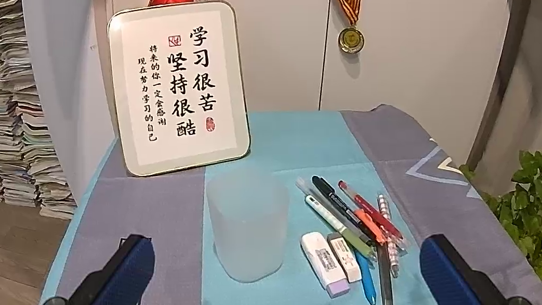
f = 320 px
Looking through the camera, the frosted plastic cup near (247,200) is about 30.5cm away.
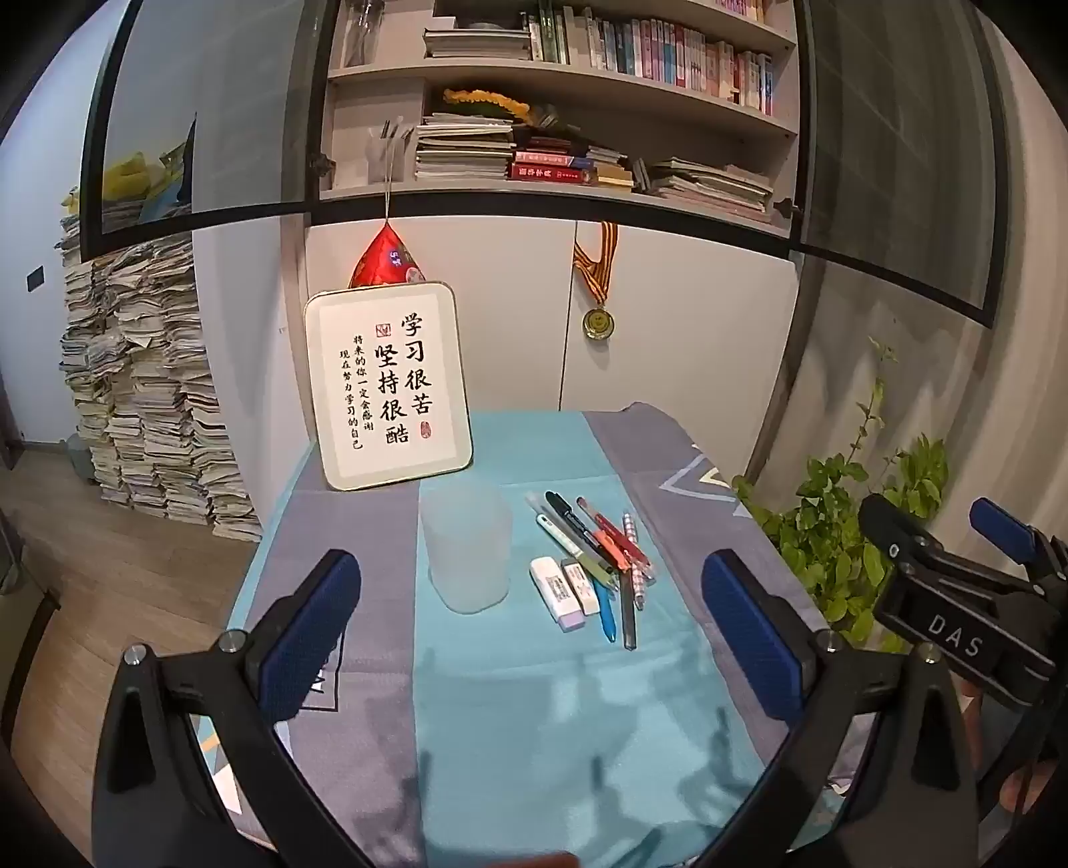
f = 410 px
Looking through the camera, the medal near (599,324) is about 77.2cm away.
